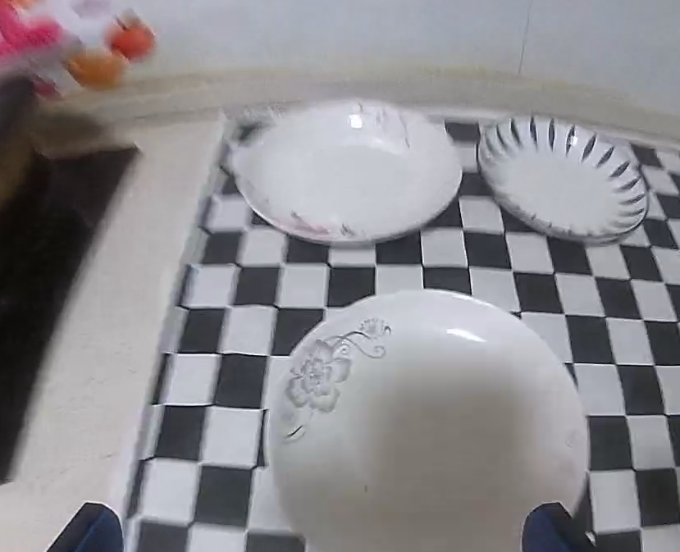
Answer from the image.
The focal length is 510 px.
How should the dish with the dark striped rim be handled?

Grip the rim gently and avoid dropping it.

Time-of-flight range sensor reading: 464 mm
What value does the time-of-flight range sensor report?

464 mm.

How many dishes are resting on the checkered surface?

There are three dishes on the checkered surface.

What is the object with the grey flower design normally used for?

Serving or holding food.

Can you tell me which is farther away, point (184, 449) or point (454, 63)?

Between point (184, 449) and point (454, 63), the more distant from the lens is point (454, 63).

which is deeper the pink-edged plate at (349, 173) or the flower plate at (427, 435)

Looking at the pink-edged plate at (349, 173) and the flower plate at (427, 435), the one further back is the pink-edged plate.

